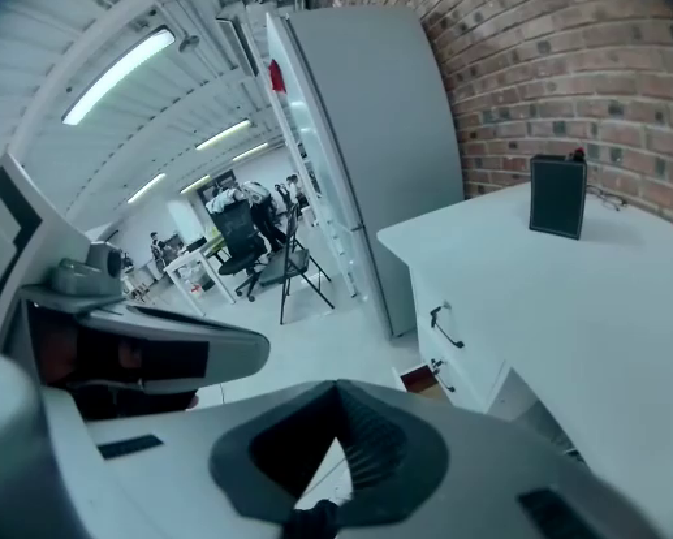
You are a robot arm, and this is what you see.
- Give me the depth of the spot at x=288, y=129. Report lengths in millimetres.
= 973
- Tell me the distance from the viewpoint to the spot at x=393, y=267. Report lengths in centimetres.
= 81.6
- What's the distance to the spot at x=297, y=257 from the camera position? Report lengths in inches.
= 57.6
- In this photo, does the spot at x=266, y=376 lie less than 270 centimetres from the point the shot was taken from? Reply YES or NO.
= YES.
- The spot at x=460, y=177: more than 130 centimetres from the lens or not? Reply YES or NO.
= NO.
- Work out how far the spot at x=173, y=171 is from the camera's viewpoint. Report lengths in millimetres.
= 3176
